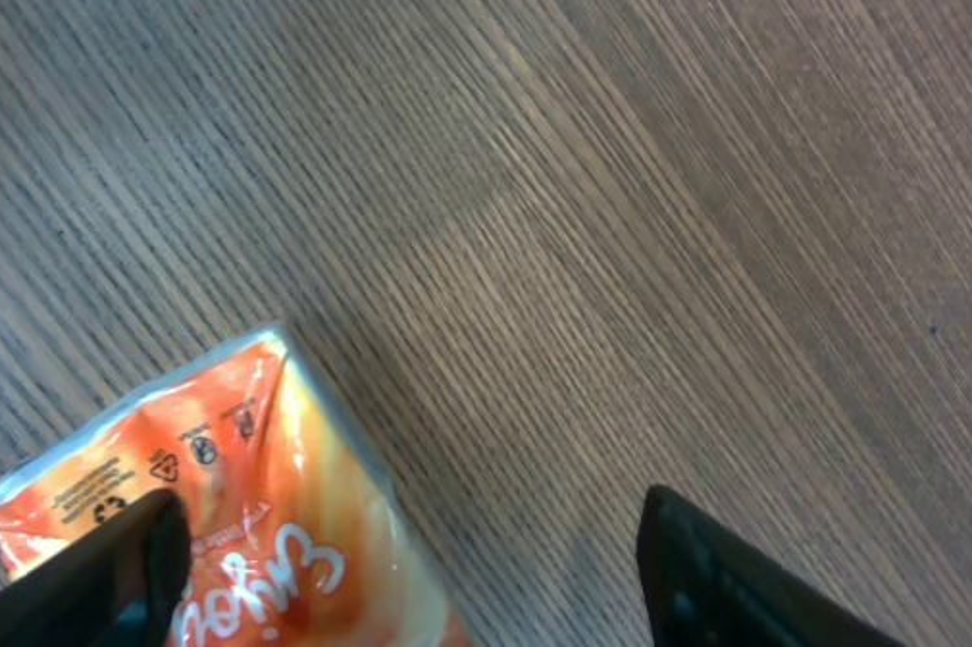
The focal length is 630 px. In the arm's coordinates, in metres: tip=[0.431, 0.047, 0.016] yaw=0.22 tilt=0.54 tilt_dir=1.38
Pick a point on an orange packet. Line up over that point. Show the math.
Orange packet: at (278, 513)
Where the gripper would land: (405, 521)
Offset right in the image ≈ -0.020 m
Offset up in the image ≈ 0.002 m
Image right, in the arm's axes = (cos(yaw), sin(yaw)) = (cos(0.22), sin(0.22)) = (0.976, 0.218)
Image up, in the arm's axes = (-sin(yaw), cos(yaw)) = (-0.218, 0.976)
Move = offset right × image right + offset up × image up = -0.020 × (0.976, 0.218) + 0.002 × (-0.218, 0.976) = (-0.020, -0.002) m
Goal = tip + move = (0.431, 0.047) + (-0.020, -0.002) = (0.411, 0.045) m
Distance to move = √((-0.020)² + (-0.002)²) = 0.02010 m
Already lined up (within 0.02 m)? 0.02010 ≥ 0.02, so no
